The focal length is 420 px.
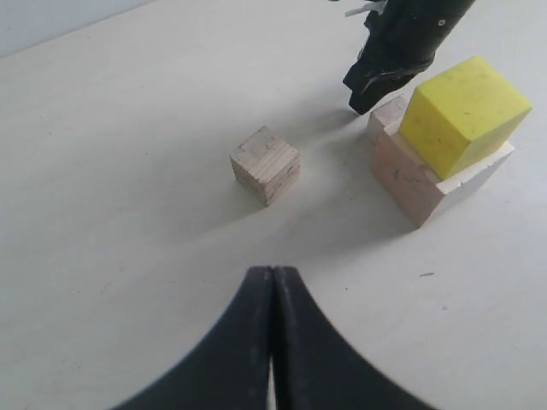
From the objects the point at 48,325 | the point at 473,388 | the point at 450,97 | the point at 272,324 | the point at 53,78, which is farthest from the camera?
the point at 53,78

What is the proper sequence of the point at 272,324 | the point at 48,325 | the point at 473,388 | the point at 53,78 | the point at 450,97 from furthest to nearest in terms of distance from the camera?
the point at 53,78 > the point at 48,325 > the point at 473,388 > the point at 450,97 > the point at 272,324

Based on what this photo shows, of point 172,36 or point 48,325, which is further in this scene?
point 172,36

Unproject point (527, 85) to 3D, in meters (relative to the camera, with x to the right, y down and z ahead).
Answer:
(0.291, -0.114, 0.484)

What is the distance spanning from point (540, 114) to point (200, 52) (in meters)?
0.402

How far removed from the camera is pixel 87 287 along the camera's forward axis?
1.342 ft

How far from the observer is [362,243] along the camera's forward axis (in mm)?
412

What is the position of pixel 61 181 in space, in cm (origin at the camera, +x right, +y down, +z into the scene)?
(-22.9, -0.5, 46.3)

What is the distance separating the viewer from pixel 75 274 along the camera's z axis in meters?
0.415

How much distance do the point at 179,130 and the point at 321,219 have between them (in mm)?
194

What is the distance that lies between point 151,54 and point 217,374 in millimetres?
532

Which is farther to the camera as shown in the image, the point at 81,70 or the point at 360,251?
the point at 81,70

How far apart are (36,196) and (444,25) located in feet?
1.406

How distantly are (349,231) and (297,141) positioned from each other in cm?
11.9

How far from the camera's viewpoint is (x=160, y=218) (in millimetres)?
437

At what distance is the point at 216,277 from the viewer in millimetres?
406

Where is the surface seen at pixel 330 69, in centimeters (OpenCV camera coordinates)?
(7.1, -14.1, 51.1)

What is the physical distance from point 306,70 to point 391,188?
0.613 ft

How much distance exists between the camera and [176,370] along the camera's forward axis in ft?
0.225

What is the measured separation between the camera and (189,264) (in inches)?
16.26

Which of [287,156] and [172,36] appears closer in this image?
[287,156]

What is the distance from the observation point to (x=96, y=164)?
471 mm

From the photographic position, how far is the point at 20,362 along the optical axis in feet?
1.254
